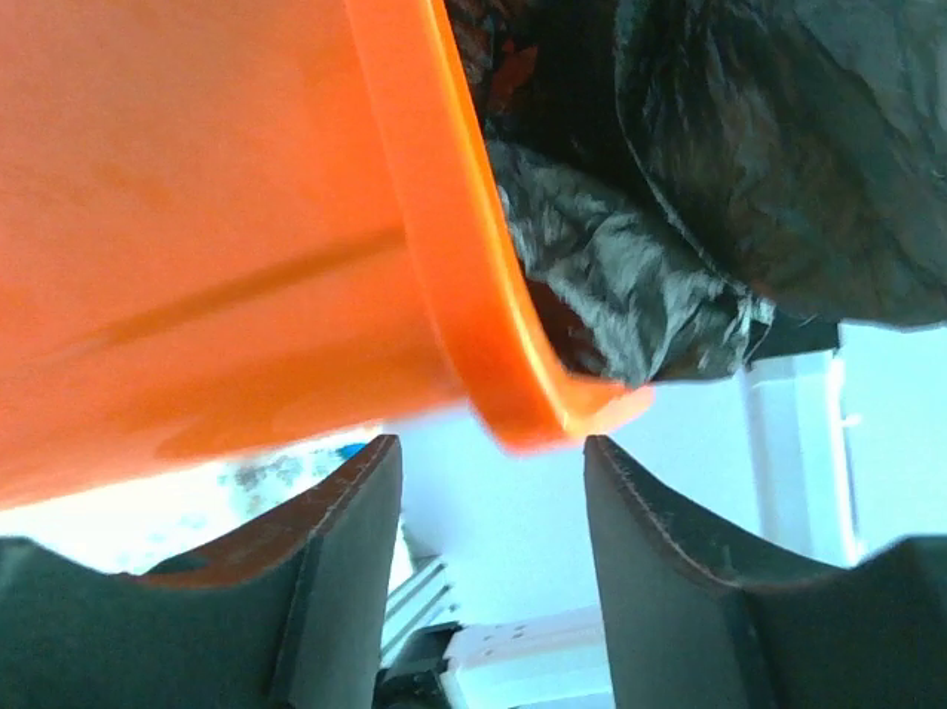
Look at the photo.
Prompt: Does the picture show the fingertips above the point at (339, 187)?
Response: No.

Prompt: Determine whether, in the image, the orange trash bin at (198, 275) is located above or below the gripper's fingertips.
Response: The orange trash bin at (198, 275) appears above the gripper's fingertips in the image.

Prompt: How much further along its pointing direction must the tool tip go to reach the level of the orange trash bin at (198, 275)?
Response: Around 5.0 cm forward.

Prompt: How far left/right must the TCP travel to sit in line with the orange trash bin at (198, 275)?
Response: Probably 8.4 cm left.

